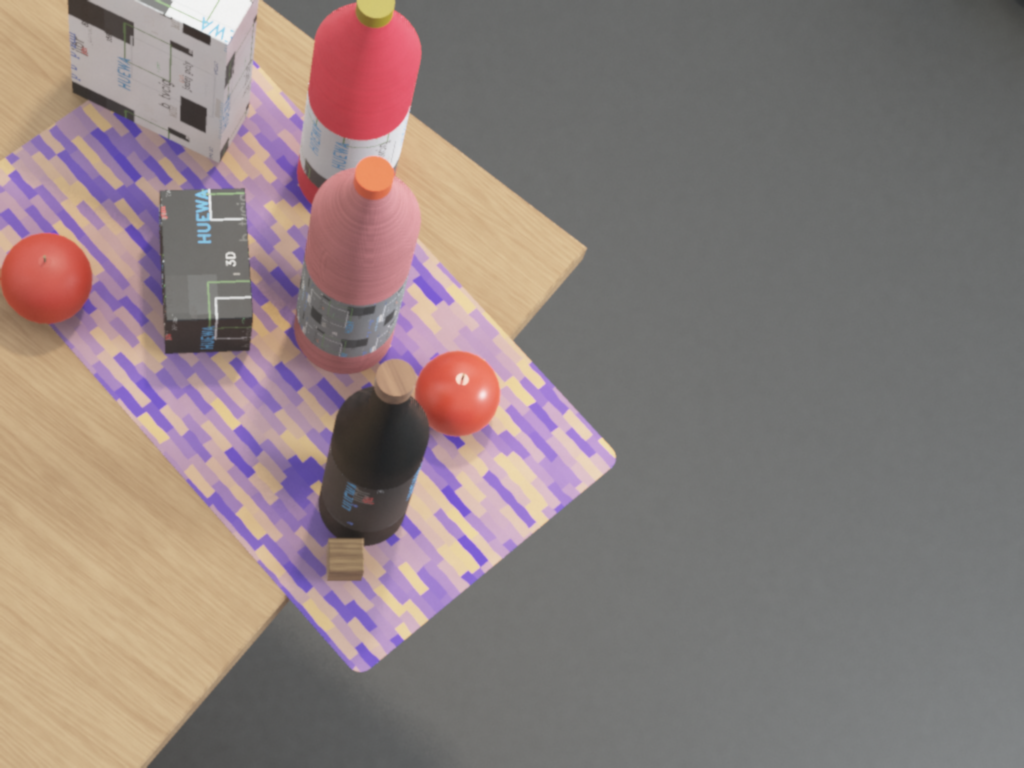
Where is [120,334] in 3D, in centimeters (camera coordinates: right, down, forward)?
(-34.1, -4.3, 214.7)

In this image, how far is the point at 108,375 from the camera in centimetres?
213.2

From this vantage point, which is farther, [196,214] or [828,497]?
[828,497]

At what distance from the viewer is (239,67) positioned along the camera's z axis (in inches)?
82.94

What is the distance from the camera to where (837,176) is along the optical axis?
3.26 m

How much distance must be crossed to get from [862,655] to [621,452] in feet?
1.27

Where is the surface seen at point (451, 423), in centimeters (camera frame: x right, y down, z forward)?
(-5.2, 3.4, 210.8)

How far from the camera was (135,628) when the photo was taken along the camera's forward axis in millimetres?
2056

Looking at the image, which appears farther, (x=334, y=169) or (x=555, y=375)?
(x=555, y=375)

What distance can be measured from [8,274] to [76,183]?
0.14 m

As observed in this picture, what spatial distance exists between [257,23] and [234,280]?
11.95 inches

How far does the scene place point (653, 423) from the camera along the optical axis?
10.153ft

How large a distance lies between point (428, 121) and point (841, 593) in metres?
0.81

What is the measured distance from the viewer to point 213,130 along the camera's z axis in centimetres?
216.6

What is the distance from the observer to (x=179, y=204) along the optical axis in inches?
83.33

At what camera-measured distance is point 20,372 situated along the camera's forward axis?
83.57 inches

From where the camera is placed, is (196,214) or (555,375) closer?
(196,214)
